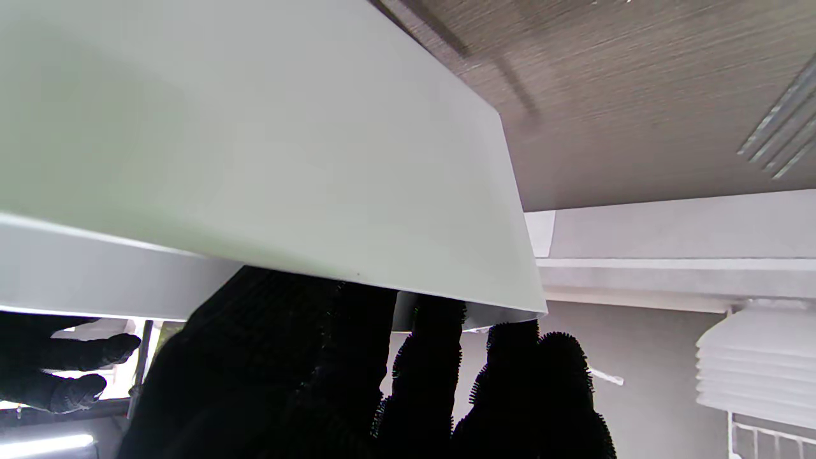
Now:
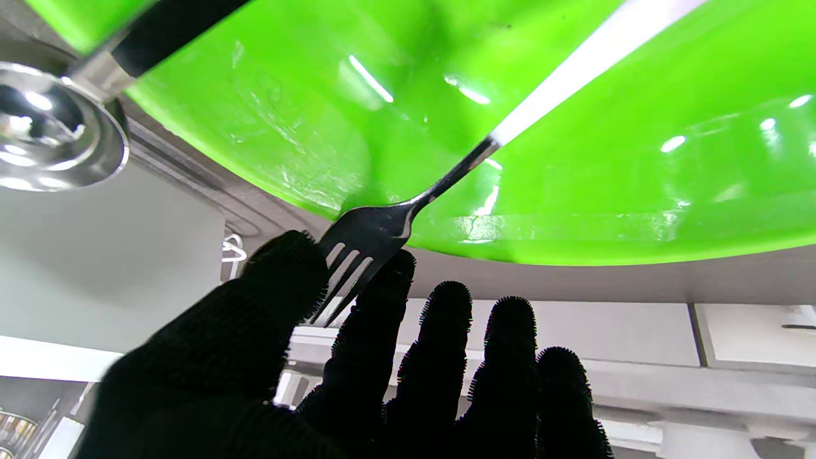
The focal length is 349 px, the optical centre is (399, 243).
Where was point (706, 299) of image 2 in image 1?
out of view
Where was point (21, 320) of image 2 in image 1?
[385, 194]
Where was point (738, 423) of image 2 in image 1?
out of view
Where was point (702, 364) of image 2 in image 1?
out of view
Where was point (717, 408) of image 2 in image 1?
out of view
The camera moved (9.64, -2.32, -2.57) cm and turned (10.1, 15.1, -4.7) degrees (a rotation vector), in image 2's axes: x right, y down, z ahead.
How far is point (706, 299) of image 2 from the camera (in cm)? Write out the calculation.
Same point in image 1: out of view, so can't triangulate
Depth: about 29.3 cm
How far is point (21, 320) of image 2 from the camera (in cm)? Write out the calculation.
Same point in image 1: (385, 194)
Lens distortion: small
Without the rotation = (385, 194) rotated by (-10.1, -15.1, 4.7) degrees = (292, 250)
Shift in x = 292 - 21 = 271 px
Pixels from centre = 292 - 399 = -107 px
Depth = (focal length * move right - pixels from centre * move ahead) / shift = (349 * 9.64 - (-107) * (-2.57)) / 271 = (3364.36 - 274.99) / 271 = 3089.37 / 271 = 11.4 cm
